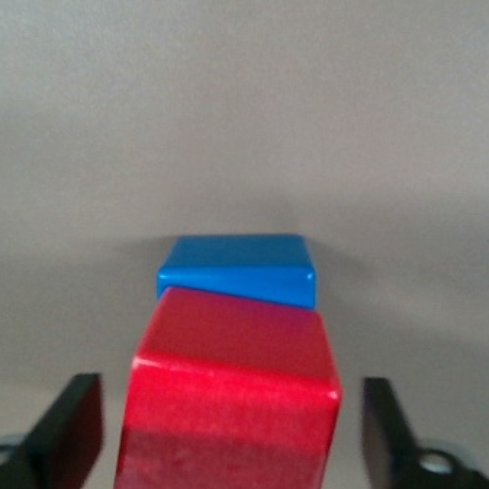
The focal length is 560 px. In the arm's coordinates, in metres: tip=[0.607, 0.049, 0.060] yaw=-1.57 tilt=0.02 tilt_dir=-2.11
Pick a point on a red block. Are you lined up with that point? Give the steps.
Red block: at (228, 428)
Going straight down, the gripper lands at: (236, 401)
Error right in the image ≈ 0.000 m
Error up in the image ≈ 0.012 m, ignoring height (the point only appears below the landing spot because of the viewpoint)
Image right, in the arm's axes = (cos(yaw), sin(yaw)) = (cos(-1.57), sin(-1.57)) = (0.001, -1.000)
Image up, in the arm's axes = (-sin(yaw), cos(yaw)) = (1.000, 0.001)
Move = error right · image right + error up · image up = 0.000 · (0.001, -1.000) + 0.012 · (1.000, 0.001) = (0.012, 0.000) m
Target = tip + move = (0.607, 0.049) + (0.012, 0.000) = (0.619, 0.049) m
Length of the move = √(0.012² + 0.000²) = 0.012 m
Lined up (within 0.02 m)? 0.012 < 0.02, so yes
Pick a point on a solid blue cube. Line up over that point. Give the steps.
Solid blue cube: at (238, 267)
Going straight down, the gripper lands at: (236, 401)
Error right in the image ≈ 0.001 m
Error up in the image ≈ 0.036 m
Image right, in the arm's axes = (cos(yaw), sin(yaw)) = (cos(-1.57), sin(-1.57)) = (0.001, -1.000)
Image up, in the arm's axes = (-sin(yaw), cos(yaw)) = (1.000, 0.001)
Move = error right · image right + error up · image up = 0.001 · (0.001, -1.000) + 0.036 · (1.000, 0.001) = (0.036, -0.001) m
Target = tip + move = (0.607, 0.049) + (0.036, -0.001) = (0.643, 0.048) m
Length of the move = √(0.036² + (-0.001)²) = 0.036 m
Lined up to begin with (within 0.02 m)? 0.036 ≥ 0.02, so no
